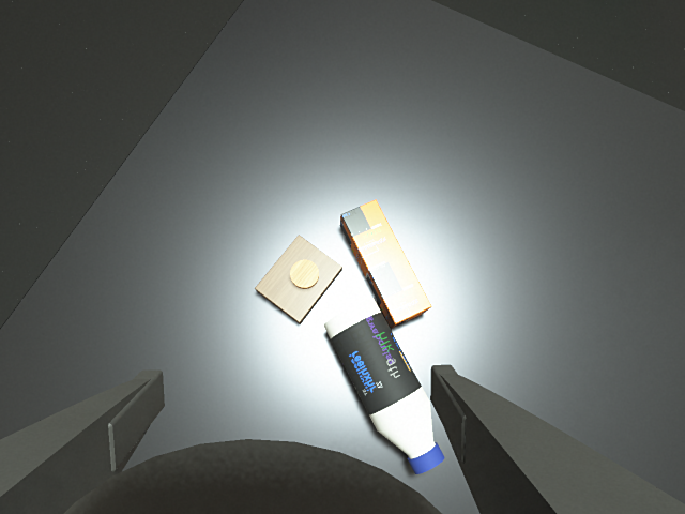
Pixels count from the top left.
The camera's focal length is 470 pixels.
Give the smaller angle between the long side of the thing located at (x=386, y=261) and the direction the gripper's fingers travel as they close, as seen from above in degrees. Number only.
66
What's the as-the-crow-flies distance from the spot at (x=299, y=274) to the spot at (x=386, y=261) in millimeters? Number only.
87
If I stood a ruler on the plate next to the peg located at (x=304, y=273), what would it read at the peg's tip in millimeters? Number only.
7
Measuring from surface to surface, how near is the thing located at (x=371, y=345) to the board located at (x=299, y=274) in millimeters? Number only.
22
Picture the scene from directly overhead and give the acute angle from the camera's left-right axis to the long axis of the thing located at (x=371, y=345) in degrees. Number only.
62
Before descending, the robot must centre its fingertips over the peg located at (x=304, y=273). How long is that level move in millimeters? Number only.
111
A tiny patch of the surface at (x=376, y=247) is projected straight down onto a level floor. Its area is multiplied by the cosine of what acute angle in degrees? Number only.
0
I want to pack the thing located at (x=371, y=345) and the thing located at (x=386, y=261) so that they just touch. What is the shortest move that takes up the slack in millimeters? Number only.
6
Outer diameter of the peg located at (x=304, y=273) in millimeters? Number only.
28
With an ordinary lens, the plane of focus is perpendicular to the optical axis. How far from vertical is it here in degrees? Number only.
74
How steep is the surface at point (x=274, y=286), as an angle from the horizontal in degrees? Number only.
0
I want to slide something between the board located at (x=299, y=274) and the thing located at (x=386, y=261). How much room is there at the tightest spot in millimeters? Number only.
18
